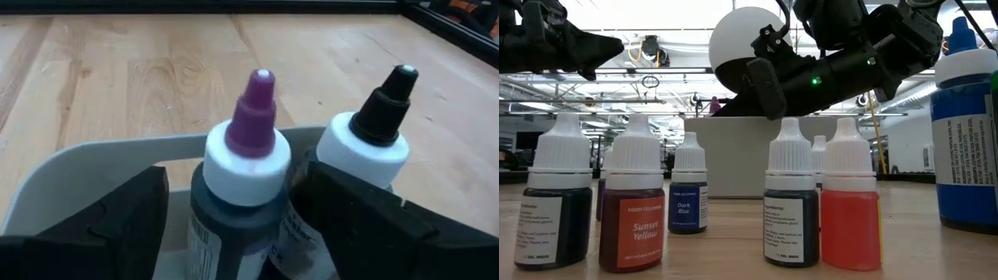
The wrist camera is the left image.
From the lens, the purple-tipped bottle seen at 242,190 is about 0.089 m away.
